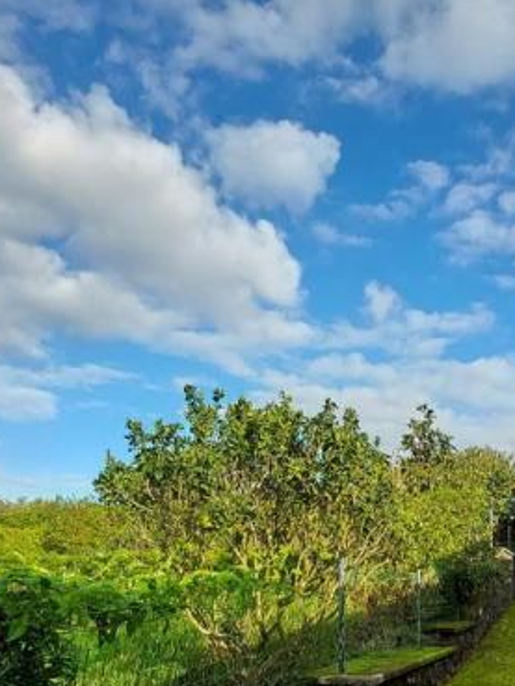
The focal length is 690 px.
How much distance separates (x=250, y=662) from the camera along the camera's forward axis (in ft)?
18.9

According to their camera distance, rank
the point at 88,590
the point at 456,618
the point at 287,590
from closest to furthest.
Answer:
the point at 88,590 < the point at 287,590 < the point at 456,618

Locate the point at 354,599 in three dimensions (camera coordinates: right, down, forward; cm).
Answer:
(107, 290, 711)

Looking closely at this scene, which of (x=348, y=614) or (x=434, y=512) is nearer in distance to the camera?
(x=348, y=614)

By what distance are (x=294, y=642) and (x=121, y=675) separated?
2.66m

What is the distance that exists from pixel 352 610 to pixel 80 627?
456 centimetres

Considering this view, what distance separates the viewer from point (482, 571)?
39.2ft

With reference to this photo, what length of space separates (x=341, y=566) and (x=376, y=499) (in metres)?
1.43

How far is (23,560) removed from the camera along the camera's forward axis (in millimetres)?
3291

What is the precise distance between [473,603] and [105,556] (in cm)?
929

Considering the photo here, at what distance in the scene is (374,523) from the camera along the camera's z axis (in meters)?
7.81

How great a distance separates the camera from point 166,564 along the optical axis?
5441 mm

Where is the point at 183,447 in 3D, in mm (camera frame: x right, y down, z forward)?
(-720, 1177, 7148)

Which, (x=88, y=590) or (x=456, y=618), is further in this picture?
(x=456, y=618)

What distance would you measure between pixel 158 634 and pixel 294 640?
7.35ft

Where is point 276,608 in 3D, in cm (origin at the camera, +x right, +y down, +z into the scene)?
(17, 251, 601)

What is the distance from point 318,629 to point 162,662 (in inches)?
98.1

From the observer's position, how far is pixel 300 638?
6.15 meters

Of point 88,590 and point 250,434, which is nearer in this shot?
point 88,590

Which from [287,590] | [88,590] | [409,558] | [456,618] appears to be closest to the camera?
[88,590]

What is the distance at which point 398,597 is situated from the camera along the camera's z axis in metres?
8.38

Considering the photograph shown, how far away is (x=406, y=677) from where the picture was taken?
6.66 m

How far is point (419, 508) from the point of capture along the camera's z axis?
10132 mm
